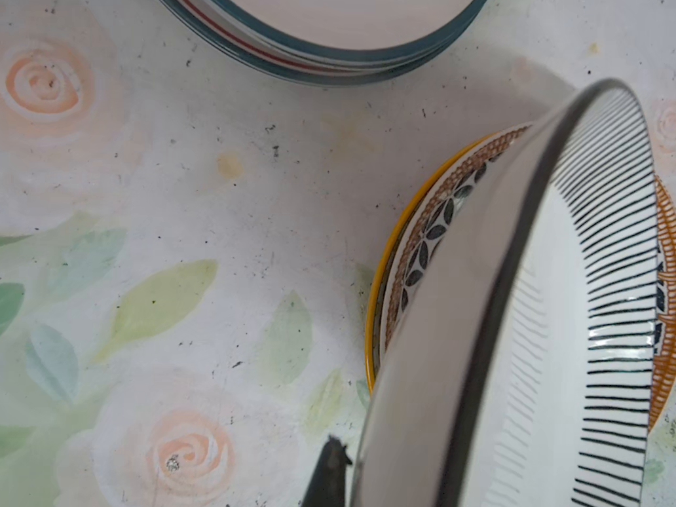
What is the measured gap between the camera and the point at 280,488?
0.834ft

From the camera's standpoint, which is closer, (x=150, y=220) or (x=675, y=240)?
(x=150, y=220)

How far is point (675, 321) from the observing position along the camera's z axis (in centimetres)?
26.0

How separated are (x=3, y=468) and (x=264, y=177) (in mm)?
168

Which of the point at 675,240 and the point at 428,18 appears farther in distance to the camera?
the point at 675,240

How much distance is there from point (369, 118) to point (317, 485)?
0.19 meters

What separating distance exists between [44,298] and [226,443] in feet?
0.35

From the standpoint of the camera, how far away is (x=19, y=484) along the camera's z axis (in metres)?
0.22

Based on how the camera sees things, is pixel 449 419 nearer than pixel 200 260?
Yes

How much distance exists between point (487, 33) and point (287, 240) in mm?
164

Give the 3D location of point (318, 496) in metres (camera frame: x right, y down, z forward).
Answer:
(-0.003, 0.039, 0.080)

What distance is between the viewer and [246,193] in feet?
0.74

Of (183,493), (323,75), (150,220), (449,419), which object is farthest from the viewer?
(183,493)

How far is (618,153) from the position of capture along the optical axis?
0.14 meters

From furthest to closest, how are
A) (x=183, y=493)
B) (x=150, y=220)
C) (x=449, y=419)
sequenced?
1. (x=183, y=493)
2. (x=150, y=220)
3. (x=449, y=419)

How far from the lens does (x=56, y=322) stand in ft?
0.70

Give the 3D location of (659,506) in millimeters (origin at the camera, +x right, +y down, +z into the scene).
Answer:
(254, 185, 345)

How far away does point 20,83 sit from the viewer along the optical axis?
7.63 inches

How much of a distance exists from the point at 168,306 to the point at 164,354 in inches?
0.86

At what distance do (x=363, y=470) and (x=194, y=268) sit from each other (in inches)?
6.80

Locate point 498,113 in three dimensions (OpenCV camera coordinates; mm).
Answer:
(98, -80, 257)

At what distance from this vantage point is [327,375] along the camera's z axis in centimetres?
25.2

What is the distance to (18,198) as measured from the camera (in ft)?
0.66
